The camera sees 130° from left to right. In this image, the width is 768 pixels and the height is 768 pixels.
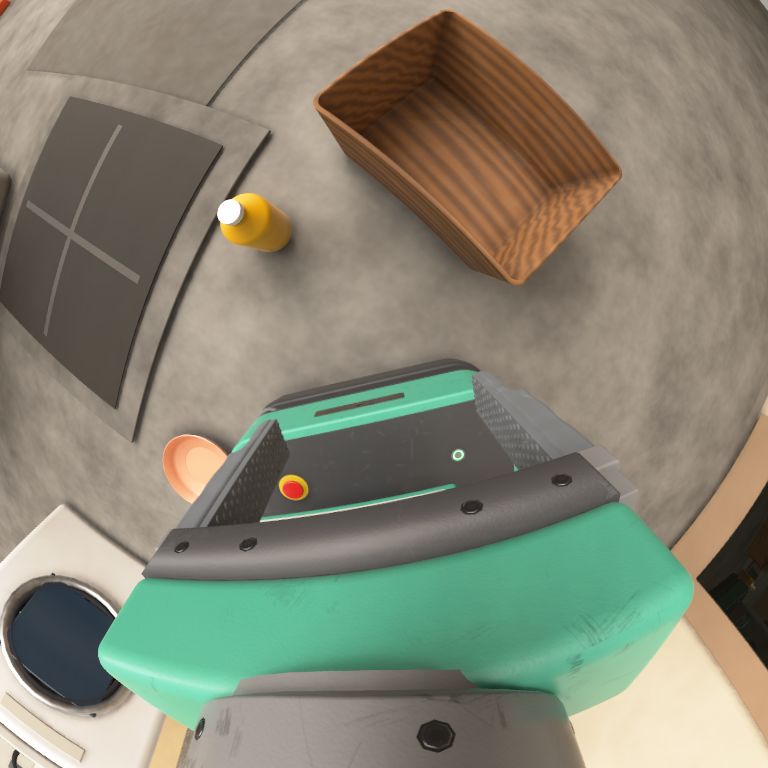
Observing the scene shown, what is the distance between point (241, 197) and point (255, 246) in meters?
0.09

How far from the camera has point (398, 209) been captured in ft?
2.01

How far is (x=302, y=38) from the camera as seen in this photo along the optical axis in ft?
1.53

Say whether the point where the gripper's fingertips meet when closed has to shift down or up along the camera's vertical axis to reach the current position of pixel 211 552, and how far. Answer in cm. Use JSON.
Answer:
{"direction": "down", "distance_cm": 2.2}

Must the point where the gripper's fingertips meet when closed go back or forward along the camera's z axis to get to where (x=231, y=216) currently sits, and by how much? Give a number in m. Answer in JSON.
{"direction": "forward", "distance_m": 0.224}

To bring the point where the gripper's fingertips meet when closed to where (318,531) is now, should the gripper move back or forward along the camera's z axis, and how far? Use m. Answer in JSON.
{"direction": "back", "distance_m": 0.117}

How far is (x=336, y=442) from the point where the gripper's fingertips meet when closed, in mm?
307

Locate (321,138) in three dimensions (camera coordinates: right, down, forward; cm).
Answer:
(-12.9, -50.6, 55.9)

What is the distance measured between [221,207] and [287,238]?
0.677 feet

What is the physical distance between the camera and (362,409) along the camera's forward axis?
19.09 inches

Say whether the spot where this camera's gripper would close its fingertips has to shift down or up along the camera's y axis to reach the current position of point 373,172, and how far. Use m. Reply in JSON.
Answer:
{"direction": "up", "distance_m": 0.404}

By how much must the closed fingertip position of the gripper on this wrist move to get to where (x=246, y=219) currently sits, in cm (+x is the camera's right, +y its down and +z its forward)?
(-20.5, -26.8, 25.6)

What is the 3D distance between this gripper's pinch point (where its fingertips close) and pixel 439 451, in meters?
0.33

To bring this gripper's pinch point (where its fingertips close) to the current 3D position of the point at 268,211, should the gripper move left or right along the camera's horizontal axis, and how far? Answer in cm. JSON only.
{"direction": "left", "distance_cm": 17.9}

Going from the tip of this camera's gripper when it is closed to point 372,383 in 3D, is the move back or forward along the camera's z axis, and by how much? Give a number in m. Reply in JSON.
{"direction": "forward", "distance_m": 0.420}

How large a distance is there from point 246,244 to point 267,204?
7.3 cm

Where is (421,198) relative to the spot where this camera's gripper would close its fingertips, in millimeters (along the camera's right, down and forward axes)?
(59, -290, 257)

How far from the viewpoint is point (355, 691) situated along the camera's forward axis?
1.09 inches

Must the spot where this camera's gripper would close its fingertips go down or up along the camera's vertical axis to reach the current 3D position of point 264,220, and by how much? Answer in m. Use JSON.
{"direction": "up", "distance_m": 0.274}

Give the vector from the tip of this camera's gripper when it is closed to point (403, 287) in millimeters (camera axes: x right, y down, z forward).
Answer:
(43, -213, 476)
